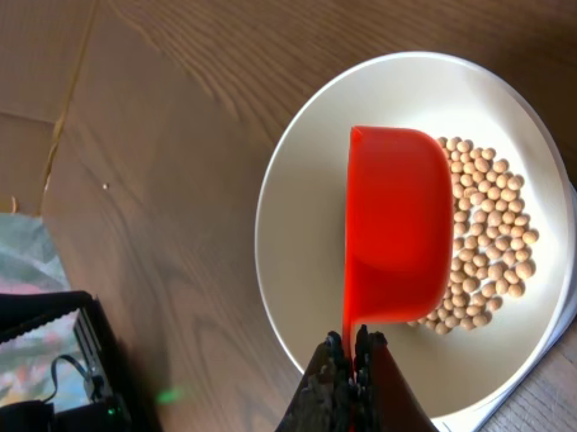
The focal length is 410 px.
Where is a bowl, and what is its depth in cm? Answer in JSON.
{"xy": [429, 93], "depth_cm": 20.4}
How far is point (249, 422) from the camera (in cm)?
39.3
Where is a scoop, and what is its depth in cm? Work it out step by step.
Pixel: (398, 176)
Edges: (396, 322), (402, 130)
Size in pixels = sqrt((402 - 396)^2 + (322 - 130)^2) = 192 px
Physical size: about 4.9 cm
Distance from the camera = focal length * physical size / size in pixels = 410 * 4.9 / 192 = 10.5 cm
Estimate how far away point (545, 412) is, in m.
0.231
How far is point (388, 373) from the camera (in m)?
0.075
